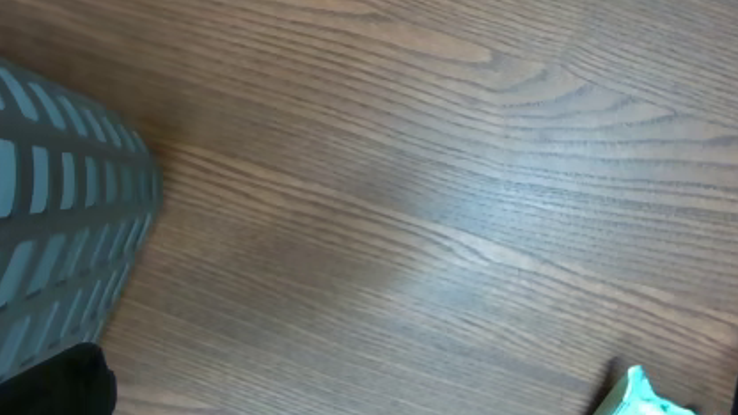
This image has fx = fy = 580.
please estimate depth for point (694, 114)
~378 millimeters

Checking: how far is point (596, 46) from my camera right now?
~378 millimeters

What is the depth value of point (655, 15)?
~377 millimeters

Tell me if point (575, 80) is beyond 200 millimeters from the camera. Reply YES or NO.
YES

Check whether the distance from the camera to point (265, 245) exceeds 690 millimeters. Reply YES or NO.
NO

